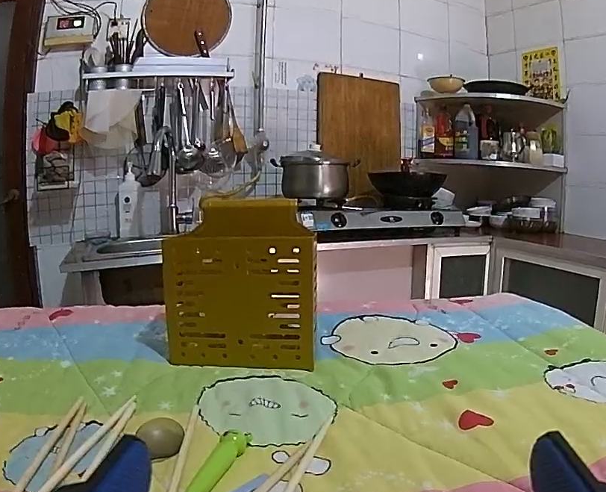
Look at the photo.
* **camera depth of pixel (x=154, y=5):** 5 feet
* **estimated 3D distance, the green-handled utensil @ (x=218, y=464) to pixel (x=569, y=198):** 7 feet
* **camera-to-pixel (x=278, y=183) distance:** 6 feet
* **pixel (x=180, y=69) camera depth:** 5 feet
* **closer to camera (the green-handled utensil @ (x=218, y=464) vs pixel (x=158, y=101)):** The green-handled utensil @ (x=218, y=464)
